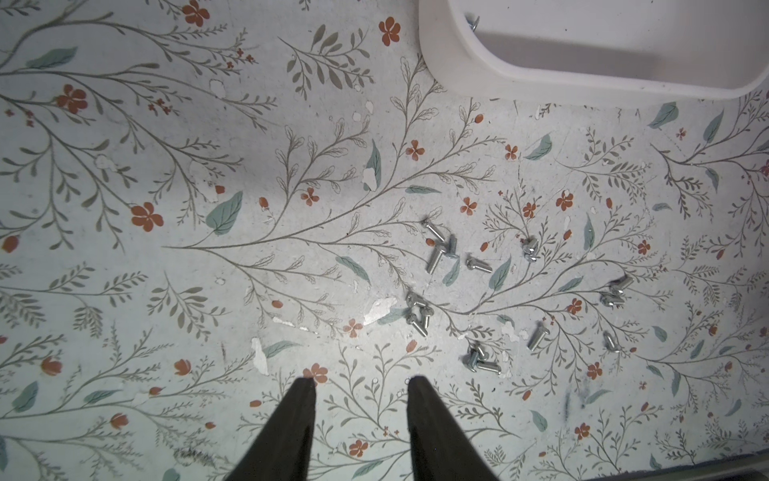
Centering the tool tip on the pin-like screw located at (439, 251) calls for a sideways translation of 2.3 inches to the right.
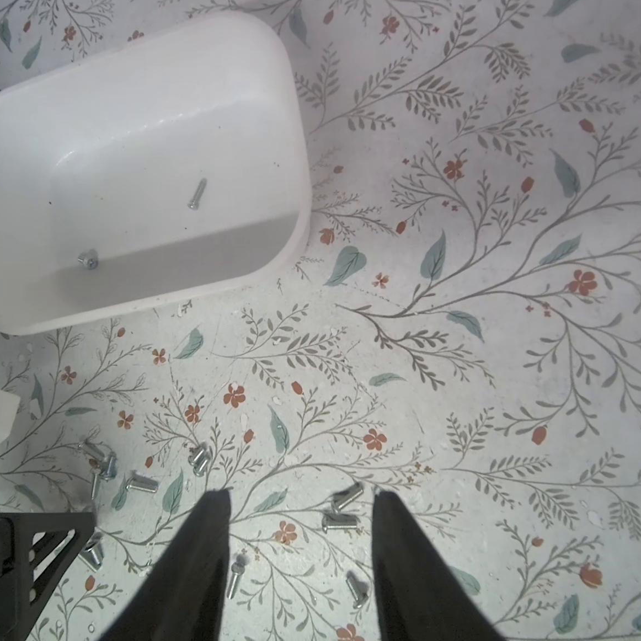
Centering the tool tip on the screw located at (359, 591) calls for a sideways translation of 1.6 inches to the right.
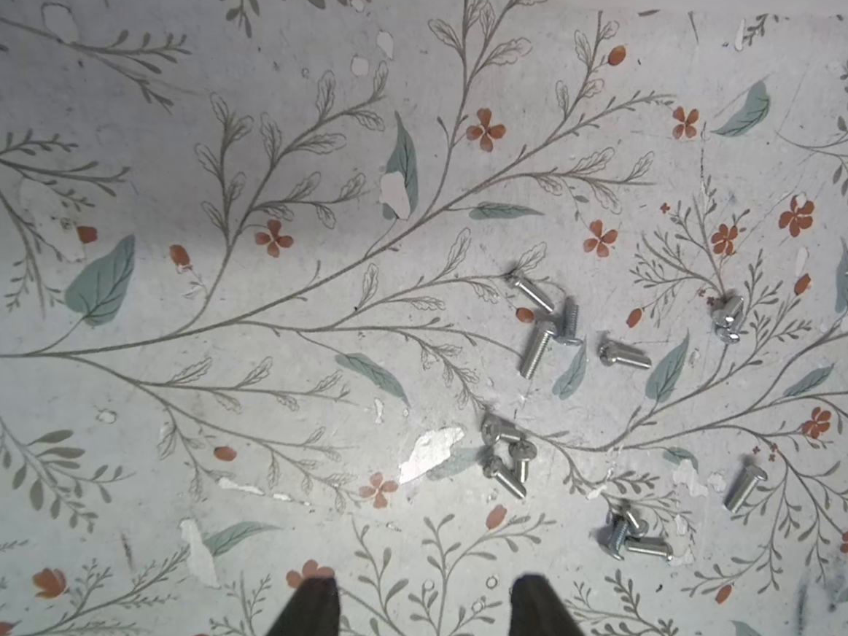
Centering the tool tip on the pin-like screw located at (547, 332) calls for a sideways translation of 1.7 inches to the right.
